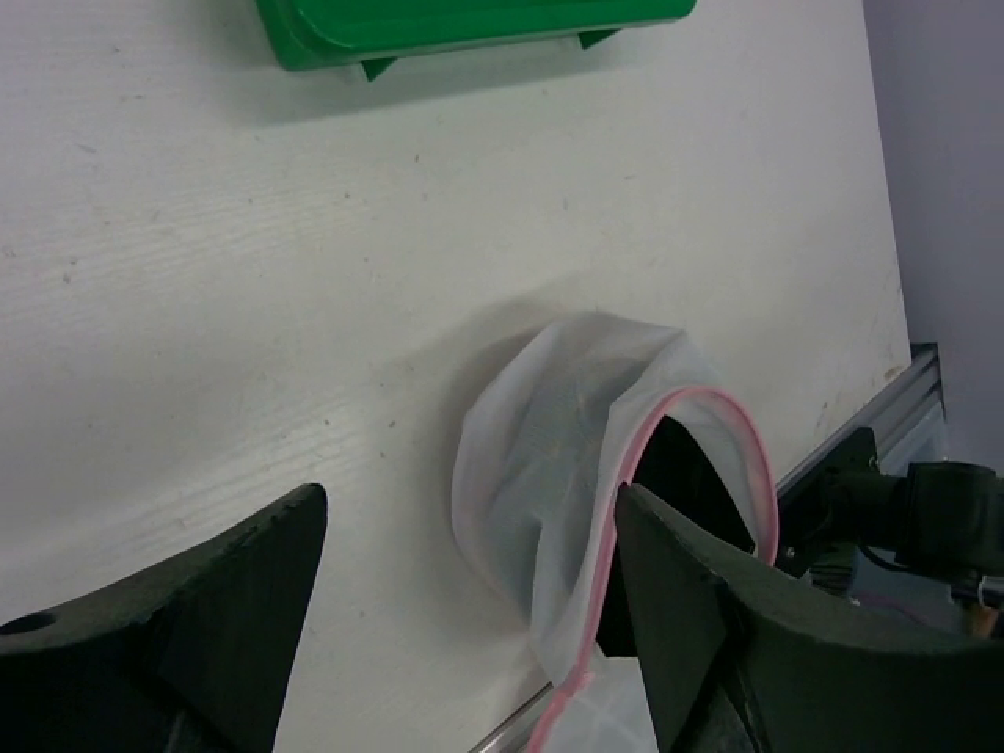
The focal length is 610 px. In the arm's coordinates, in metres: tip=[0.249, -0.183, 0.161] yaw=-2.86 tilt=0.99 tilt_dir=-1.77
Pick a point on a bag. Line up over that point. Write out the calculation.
Bag: pixel (559, 430)
Going straight down, the gripper lands at: (290, 431)
Error right in the picture ≈ 0.097 m
Error up in the picture ≈ 0.001 m
Picture right, in the arm's axes = (cos(yaw), sin(yaw)) = (cos(-2.86), sin(-2.86)) = (-0.961, -0.278)
Picture up, in the arm's axes = (-sin(yaw), cos(yaw)) = (0.278, -0.961)
Move = error right × picture right + error up × picture up = 0.097 × (-0.961, -0.278) + 0.001 × (0.278, -0.961) = (-0.093, -0.028) m
Goal = tip + move = (0.249, -0.183) + (-0.093, -0.028) = (0.156, -0.211) m
Distance to move = √((-0.093)² + (-0.028)²) = 0.097 m
Already lined up (within 0.02 m)? 0.097 ≥ 0.02, so no
